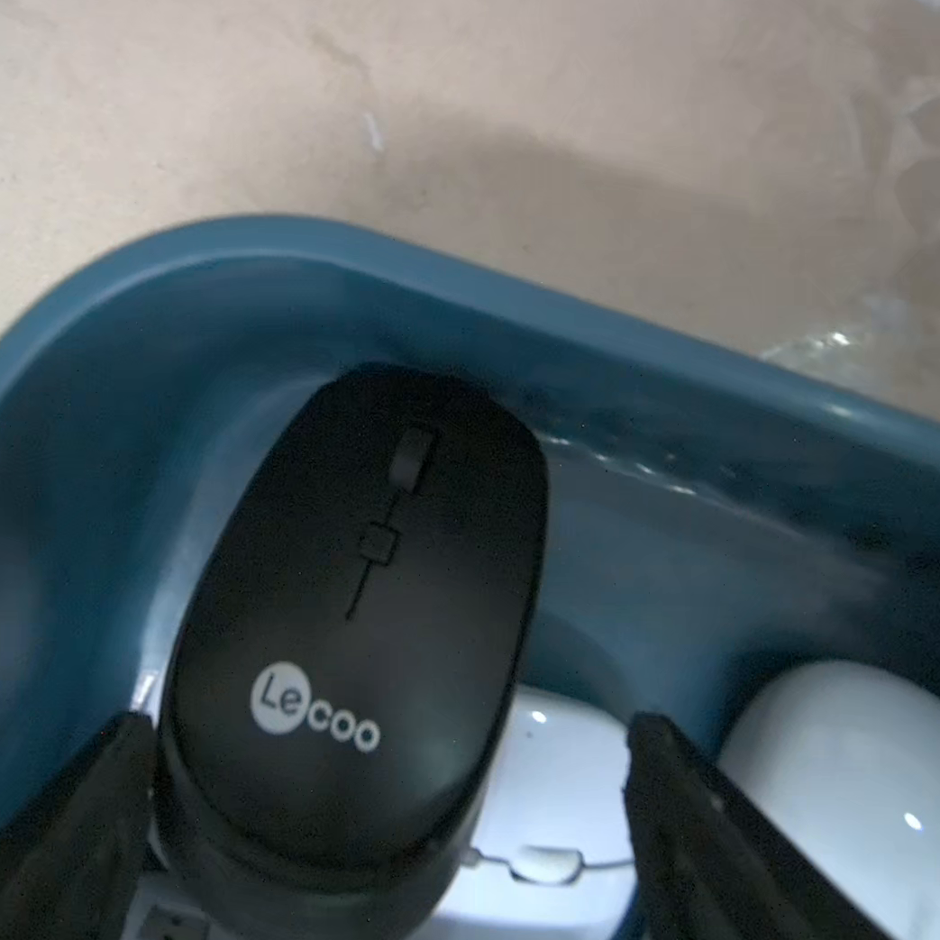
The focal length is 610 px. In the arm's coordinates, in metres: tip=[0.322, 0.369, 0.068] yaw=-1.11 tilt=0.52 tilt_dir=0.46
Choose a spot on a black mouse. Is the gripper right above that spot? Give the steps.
Black mouse: at (363, 603)
Where the gripper would land: (396, 755)
Gap right in the picture ≈ -0.005 m
Gap up in the picture ≈ 0.021 m
Picture right, in the arm's axes = (cos(yaw), sin(yaw)) = (cos(-1.11), sin(-1.11)) = (0.445, -0.896)
Picture up, in the arm's axes = (-sin(yaw), cos(yaw)) = (0.896, 0.445)
Move = gap right · picture right + gap up · picture up = -0.005 · (0.445, -0.896) + 0.021 · (0.896, 0.445) = (0.017, 0.014) m
Target = tip + move = (0.322, 0.369) + (0.017, 0.014) = (0.339, 0.383) m
Distance to move = √(0.017² + 0.014²) = 0.022 m
Lined up (within 0.02 m)? 0.022 ≥ 0.02, so no
